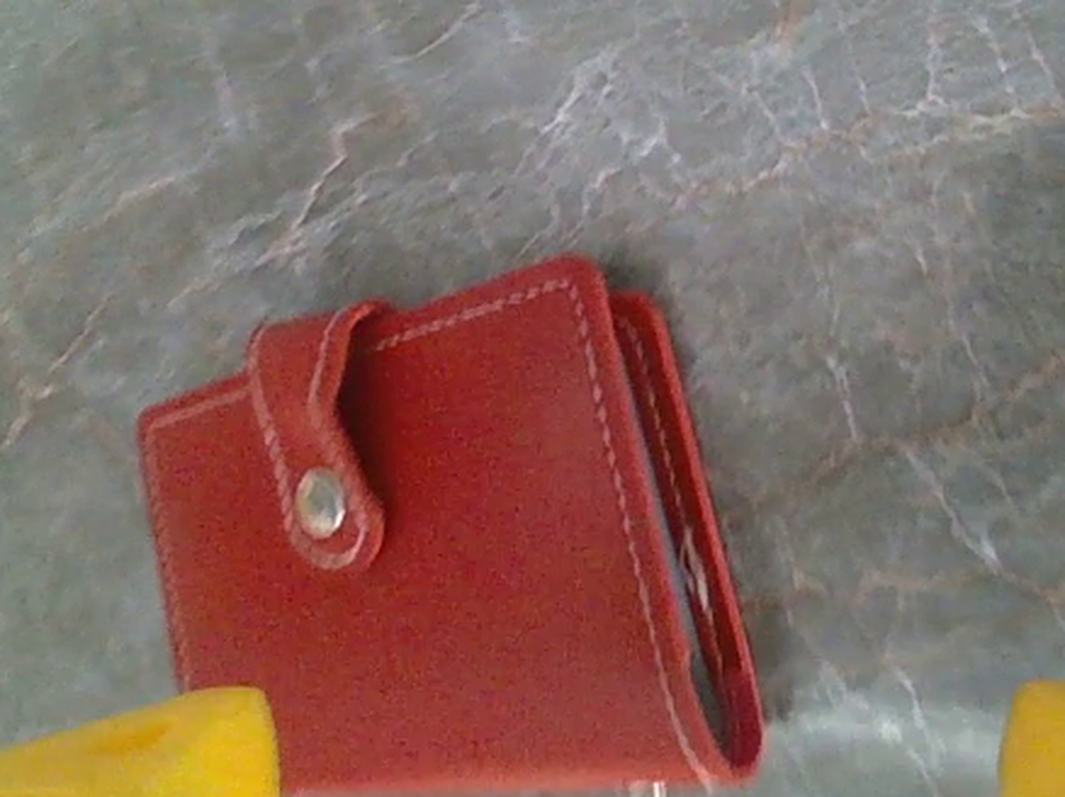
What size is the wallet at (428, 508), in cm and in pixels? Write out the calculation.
Real size ≈ 7.8 cm
Opposite edges: (383, 303), (491, 791)
Size in the image = √((491 − 383)² + (791 − 303)²) = 500 px
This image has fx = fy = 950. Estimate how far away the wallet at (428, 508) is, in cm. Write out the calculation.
Depth = focal length × real size ÷ size in the image = 950 × 7.8 ÷ 500 = 14.8 cm
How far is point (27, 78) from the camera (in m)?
0.19
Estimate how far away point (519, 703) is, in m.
0.14
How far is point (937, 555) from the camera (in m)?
0.13
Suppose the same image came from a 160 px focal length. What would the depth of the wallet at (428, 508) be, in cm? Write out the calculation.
Depth = focal length × real size ÷ size in the image = 160 × 7.8 ÷ 500 = 2.5 cm
